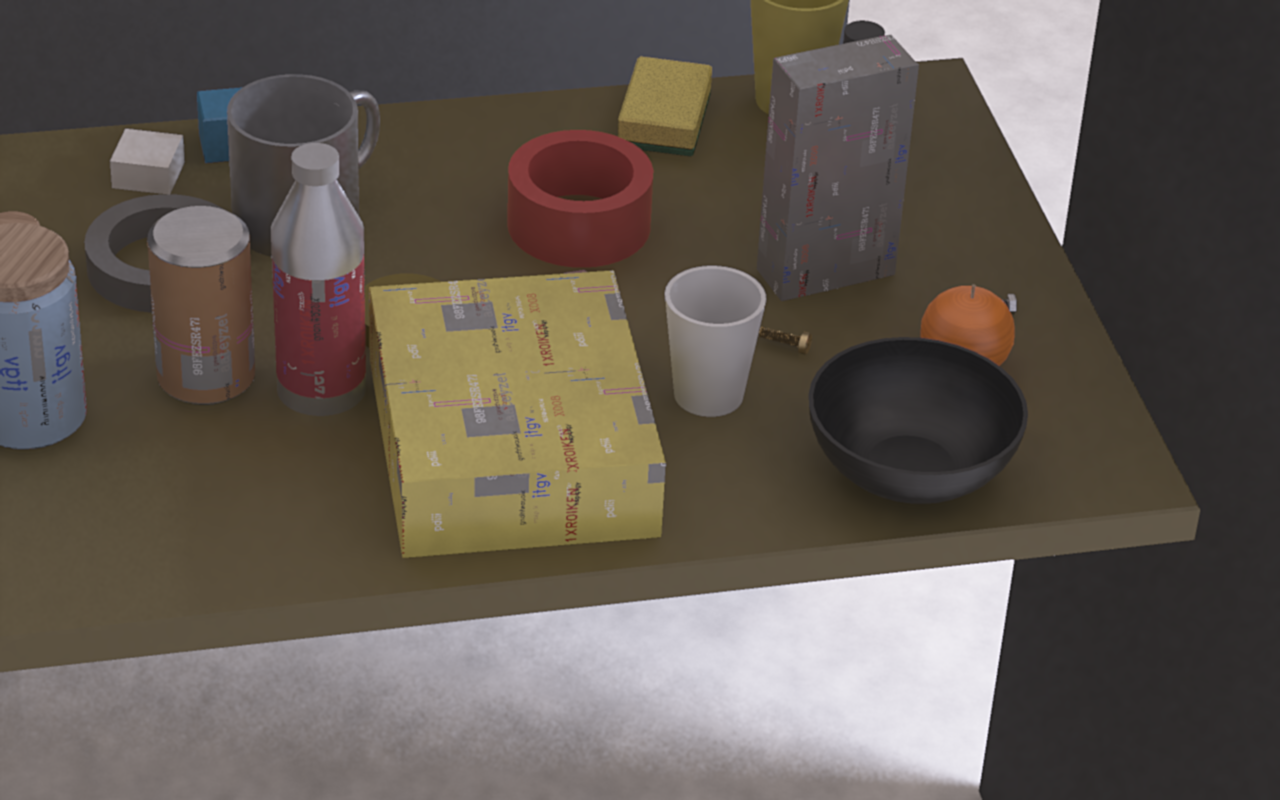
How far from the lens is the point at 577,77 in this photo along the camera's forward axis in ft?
9.381

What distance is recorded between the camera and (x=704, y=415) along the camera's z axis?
2145 millimetres

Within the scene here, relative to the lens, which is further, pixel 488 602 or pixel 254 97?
pixel 254 97

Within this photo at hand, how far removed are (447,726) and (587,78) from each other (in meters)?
0.672

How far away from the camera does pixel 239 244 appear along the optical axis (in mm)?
2072

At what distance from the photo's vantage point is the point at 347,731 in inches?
122.10

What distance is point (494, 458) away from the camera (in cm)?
200.2

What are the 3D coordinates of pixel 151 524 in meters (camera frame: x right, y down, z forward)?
(-0.312, 0.080, 2.037)

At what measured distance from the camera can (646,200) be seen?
2.271 m

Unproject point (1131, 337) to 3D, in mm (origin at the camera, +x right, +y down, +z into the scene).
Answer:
(389, -49, 2520)

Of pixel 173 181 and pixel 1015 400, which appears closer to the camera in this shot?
pixel 1015 400

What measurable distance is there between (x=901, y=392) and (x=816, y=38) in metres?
0.356

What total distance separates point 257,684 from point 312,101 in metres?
1.006

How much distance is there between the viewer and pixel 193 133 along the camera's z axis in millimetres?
2382

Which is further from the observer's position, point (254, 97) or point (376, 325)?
point (254, 97)

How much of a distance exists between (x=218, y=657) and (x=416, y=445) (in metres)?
1.220

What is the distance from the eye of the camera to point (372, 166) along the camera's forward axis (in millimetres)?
2358
